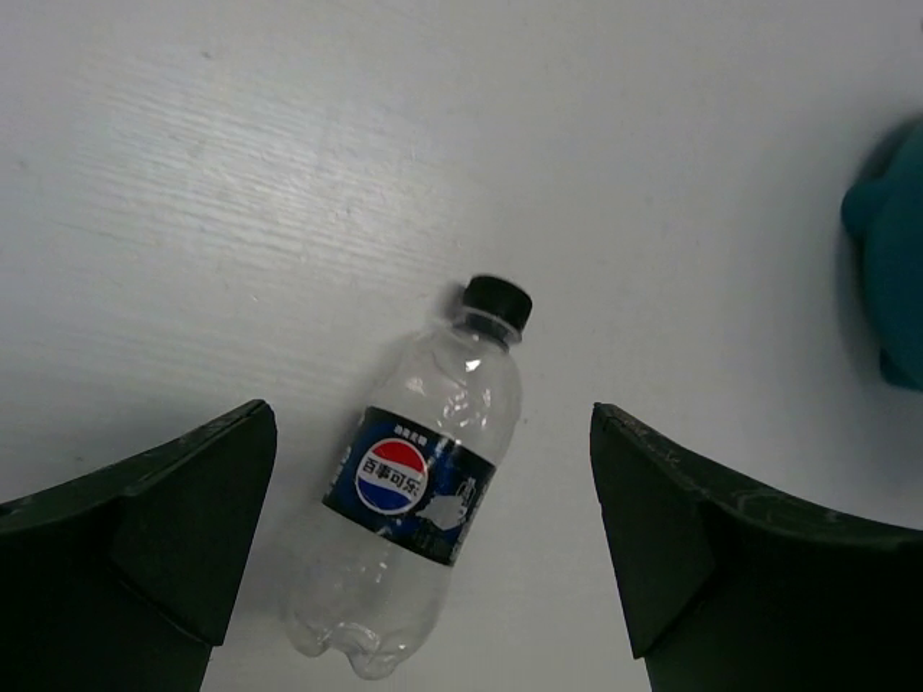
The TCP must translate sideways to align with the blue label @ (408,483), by 1 centimeter left.
